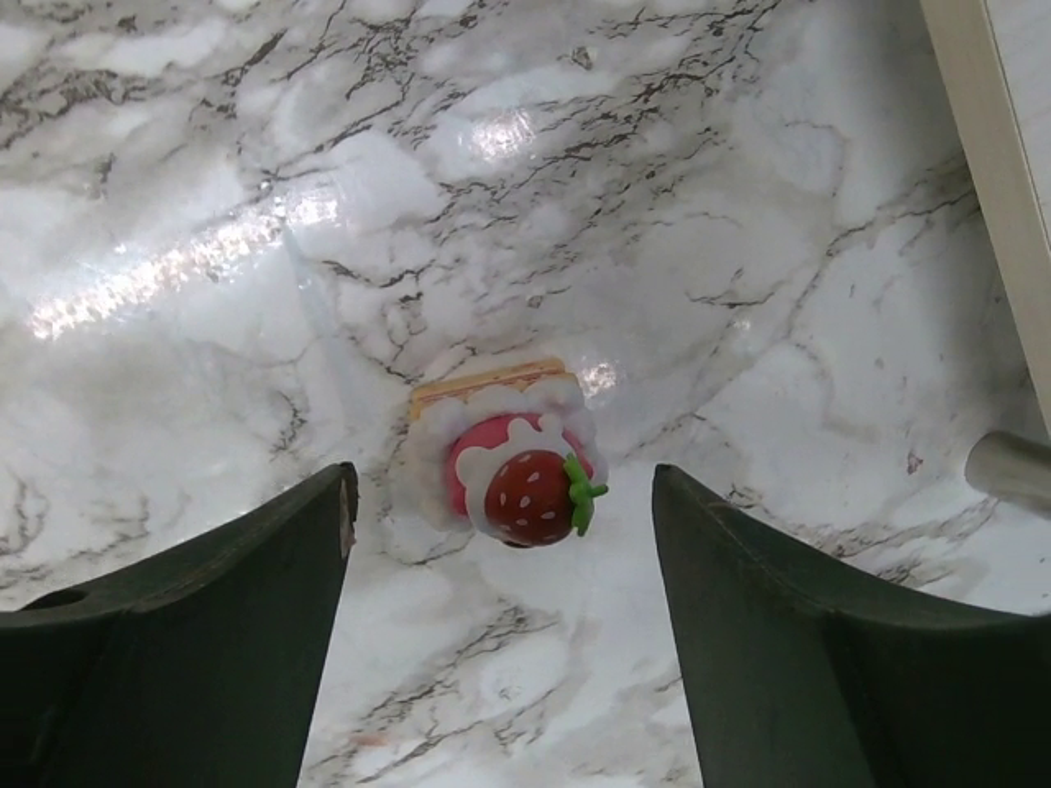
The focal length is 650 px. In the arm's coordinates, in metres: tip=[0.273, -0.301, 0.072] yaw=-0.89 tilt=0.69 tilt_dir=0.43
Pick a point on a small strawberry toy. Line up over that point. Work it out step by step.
Small strawberry toy: at (504, 460)
Spot straight below the gripper: (502, 482)
Gap right in the image ≈ 0.002 m
Gap up in the image ≈ 0.004 m
Image right, in the arm's axes = (cos(yaw), sin(yaw)) = (cos(-0.89), sin(-0.89)) = (0.629, -0.777)
Image up, in the arm's axes = (-sin(yaw), cos(yaw)) = (0.777, 0.629)
Move = gap right × image right + gap up × image up = 0.002 × (0.629, -0.777) + 0.004 × (0.777, 0.629) = (0.004, 0.001) m
Target = tip + move = (0.273, -0.301) + (0.004, 0.001) = (0.277, -0.300) m
Length of the move = √(0.004² + 0.001²) = 0.004 m
Already lined up (within 0.02 m)? 0.004 < 0.02, so yes
